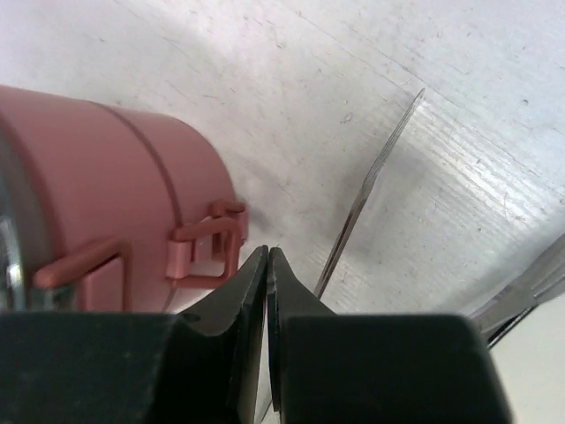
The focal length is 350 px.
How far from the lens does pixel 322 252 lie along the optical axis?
22.4 centimetres

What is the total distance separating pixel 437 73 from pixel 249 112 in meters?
0.113

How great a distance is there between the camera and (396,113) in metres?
0.197

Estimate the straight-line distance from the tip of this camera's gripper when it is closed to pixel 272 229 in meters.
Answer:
0.084

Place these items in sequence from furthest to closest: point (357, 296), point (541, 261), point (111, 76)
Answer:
point (111, 76) → point (357, 296) → point (541, 261)

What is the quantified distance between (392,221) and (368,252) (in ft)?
0.079

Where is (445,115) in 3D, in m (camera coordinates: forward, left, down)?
(0.189, -0.090, -0.056)

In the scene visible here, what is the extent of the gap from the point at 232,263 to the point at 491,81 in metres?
0.168

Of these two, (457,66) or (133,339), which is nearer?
(133,339)

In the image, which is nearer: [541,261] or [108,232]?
[108,232]

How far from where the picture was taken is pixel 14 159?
11.1cm

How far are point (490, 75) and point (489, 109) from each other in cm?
1.8

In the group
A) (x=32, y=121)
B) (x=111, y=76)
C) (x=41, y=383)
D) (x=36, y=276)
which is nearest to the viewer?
(x=41, y=383)

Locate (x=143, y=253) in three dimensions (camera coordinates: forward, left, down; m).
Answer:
(0.148, 0.060, 0.016)

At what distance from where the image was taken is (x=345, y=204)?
0.704 feet

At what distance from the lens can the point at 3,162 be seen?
107 mm

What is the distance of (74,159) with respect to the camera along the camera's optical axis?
0.430 feet

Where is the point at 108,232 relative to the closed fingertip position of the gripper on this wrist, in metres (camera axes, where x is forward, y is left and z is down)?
(-0.018, 0.060, -0.011)

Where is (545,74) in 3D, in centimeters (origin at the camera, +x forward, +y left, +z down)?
(17.2, -13.2, -7.2)

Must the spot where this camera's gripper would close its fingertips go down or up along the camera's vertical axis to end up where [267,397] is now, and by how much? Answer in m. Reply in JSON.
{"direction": "down", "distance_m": 0.018}

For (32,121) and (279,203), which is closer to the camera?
(32,121)

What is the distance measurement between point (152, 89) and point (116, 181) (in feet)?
0.428

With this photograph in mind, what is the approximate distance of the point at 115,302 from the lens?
128 millimetres

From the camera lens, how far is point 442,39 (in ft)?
0.604

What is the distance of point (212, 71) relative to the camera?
0.754 feet

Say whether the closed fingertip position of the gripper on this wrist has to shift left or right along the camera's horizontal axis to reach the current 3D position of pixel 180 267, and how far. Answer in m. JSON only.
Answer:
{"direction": "left", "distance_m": 0.043}

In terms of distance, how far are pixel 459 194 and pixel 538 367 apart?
0.103 m
